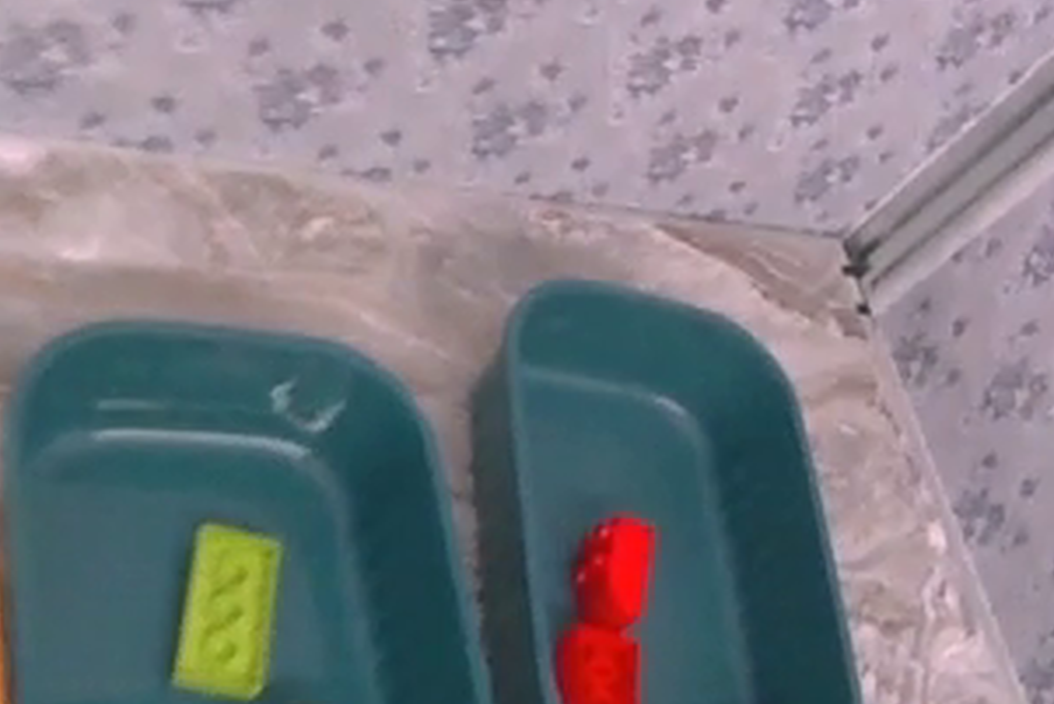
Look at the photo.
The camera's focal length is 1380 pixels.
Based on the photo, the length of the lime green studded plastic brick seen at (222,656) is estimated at 2.7 in.
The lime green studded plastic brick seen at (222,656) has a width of 1.3 in.
